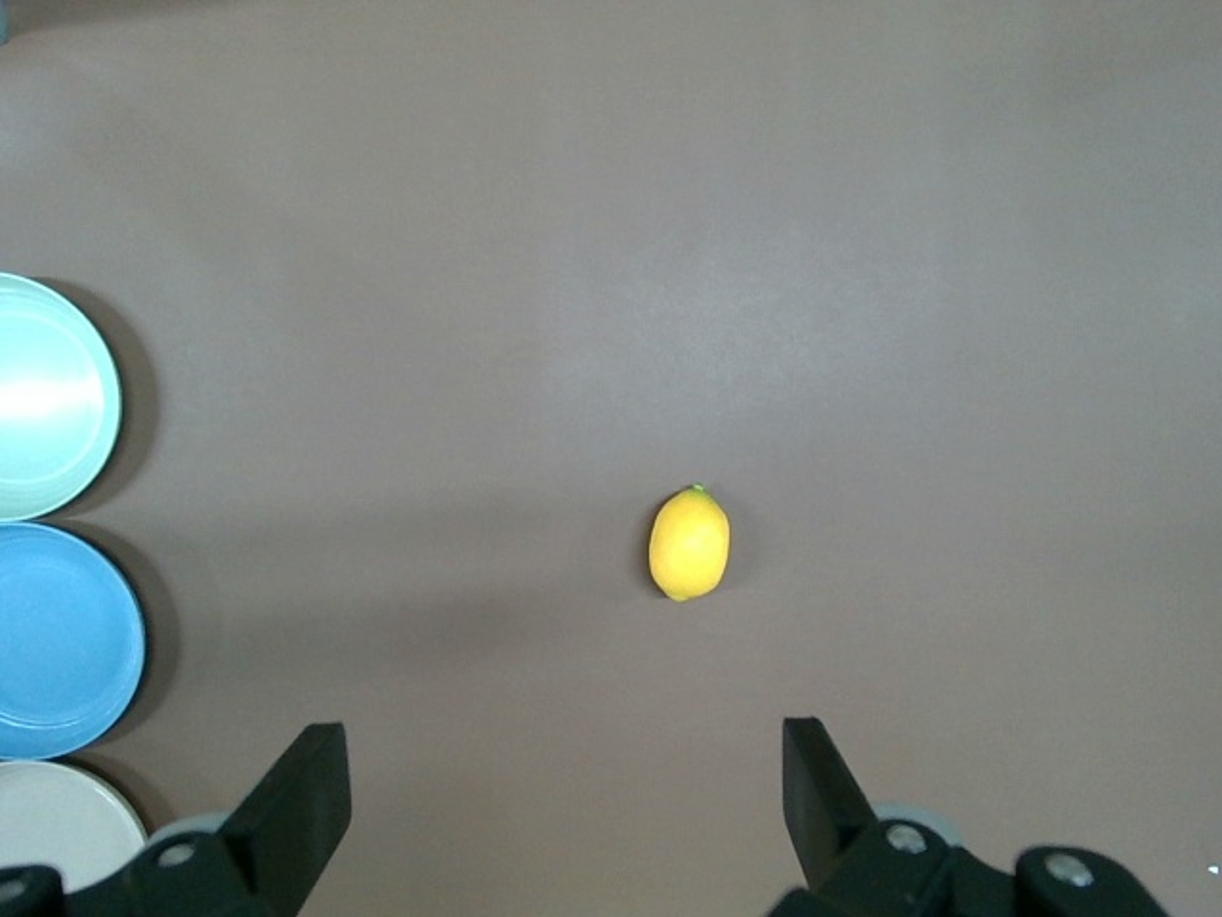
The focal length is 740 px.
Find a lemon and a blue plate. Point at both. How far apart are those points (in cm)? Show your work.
Lemon: pixel (690, 543), depth ≈ 57.9 cm
Blue plate: pixel (69, 610), depth ≈ 62.2 cm
Gap in the image plane ≈ 52.6 cm
Depth gap = 62.2 - 57.9 = 4.3 cm
Straight-line distance = sqrt(gap in the image plane^2 + depth gap^2) = sqrt(52.6^2 + 4.3^2) = 52.8 cm
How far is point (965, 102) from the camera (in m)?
0.616
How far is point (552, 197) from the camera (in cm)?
61.7
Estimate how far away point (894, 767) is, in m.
0.651
